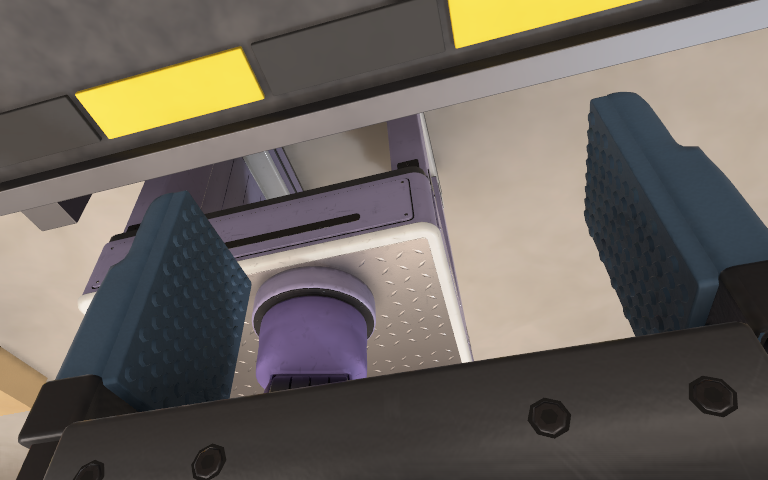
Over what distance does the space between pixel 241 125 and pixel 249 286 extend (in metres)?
0.566

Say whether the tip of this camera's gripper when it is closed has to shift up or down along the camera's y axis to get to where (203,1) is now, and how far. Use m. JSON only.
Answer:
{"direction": "up", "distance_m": 0.256}

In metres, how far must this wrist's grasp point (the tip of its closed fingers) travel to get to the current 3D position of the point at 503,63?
0.544

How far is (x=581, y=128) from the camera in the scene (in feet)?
5.721

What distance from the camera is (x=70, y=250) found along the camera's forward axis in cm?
204.0

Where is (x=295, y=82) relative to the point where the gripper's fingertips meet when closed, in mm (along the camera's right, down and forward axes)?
(-112, -186, 504)

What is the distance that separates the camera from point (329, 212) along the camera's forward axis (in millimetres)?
773

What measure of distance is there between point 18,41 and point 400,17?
441mm

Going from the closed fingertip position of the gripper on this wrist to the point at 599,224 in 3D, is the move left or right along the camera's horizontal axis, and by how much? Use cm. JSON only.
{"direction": "right", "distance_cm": 4.8}

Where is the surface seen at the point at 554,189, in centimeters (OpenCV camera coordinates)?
(64.5, -19.1, 193.8)

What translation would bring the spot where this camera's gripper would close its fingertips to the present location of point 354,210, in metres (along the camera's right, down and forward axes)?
(-0.047, -0.035, 0.631)

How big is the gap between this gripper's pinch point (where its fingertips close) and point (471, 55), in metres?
0.556

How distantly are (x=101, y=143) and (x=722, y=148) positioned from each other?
1975mm

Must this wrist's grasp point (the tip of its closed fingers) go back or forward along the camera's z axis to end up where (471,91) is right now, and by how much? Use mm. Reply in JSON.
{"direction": "forward", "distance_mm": 508}

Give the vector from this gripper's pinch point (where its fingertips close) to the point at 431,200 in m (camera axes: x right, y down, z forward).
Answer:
(0.068, -0.050, 0.636)

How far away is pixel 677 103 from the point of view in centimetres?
169.2

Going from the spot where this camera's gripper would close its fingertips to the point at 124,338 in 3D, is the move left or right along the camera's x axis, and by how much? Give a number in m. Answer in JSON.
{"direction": "left", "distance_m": 0.051}

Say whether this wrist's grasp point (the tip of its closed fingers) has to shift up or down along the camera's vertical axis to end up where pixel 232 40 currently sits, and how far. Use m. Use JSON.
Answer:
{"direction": "up", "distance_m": 0.226}

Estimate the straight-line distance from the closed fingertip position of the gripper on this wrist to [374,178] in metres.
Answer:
0.688

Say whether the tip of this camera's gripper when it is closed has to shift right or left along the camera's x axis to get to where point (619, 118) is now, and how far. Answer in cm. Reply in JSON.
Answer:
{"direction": "right", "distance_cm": 4.5}
